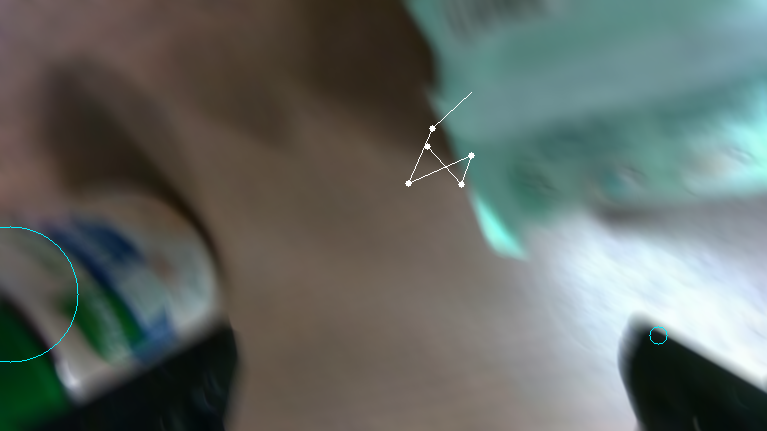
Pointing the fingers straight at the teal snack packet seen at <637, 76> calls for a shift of 4.0 centimetres to the right and 5.7 centimetres up.
